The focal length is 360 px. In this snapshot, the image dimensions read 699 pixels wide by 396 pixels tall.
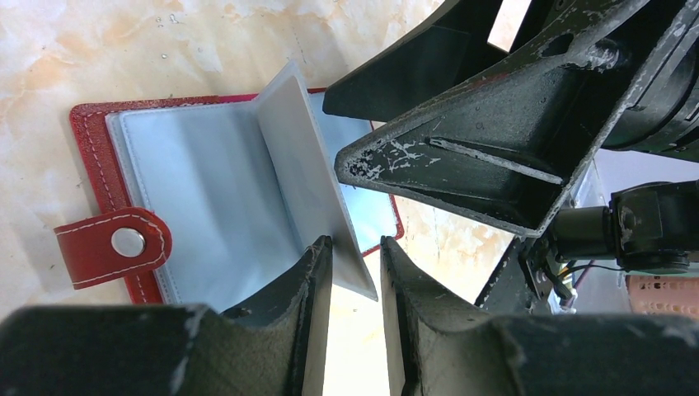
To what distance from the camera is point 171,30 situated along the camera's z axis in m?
0.157

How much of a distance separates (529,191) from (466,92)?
0.049 metres

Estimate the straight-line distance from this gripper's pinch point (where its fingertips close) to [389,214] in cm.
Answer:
9.9

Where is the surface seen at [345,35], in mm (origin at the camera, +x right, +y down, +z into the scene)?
(-6, -108, 236)

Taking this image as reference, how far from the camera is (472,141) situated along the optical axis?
0.414 ft

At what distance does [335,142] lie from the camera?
210mm

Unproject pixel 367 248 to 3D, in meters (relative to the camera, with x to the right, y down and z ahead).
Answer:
(0.008, 0.032, 0.227)

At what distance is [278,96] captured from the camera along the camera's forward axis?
15.3 cm

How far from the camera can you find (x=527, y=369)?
0.030m

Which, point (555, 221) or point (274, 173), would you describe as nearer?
point (274, 173)

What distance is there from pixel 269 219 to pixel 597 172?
0.705 meters

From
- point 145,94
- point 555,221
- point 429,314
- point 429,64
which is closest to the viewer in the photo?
point 429,314

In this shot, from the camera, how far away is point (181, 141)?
154 mm

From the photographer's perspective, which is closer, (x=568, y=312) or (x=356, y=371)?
(x=356, y=371)

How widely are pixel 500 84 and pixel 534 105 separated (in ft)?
0.065

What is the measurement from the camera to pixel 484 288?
326mm

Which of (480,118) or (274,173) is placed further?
(274,173)

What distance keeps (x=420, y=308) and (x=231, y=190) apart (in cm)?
12.1

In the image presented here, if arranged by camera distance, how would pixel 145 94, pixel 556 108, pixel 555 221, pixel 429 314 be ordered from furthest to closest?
pixel 555 221, pixel 145 94, pixel 556 108, pixel 429 314

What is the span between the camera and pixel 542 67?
4.14 inches

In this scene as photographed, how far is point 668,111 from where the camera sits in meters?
0.146

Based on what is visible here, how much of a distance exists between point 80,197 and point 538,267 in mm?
411

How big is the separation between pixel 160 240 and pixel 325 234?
6.9 centimetres

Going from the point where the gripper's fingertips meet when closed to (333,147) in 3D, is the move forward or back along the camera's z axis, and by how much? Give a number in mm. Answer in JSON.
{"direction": "forward", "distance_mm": 58}

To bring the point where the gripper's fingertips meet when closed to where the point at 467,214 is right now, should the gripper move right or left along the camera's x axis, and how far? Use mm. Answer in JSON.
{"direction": "right", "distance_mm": 42}

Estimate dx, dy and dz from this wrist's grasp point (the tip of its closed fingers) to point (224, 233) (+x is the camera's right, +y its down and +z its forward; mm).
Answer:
(-60, -3, 14)

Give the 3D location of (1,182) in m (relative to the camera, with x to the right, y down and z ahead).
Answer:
(-0.115, -0.005, 0.114)
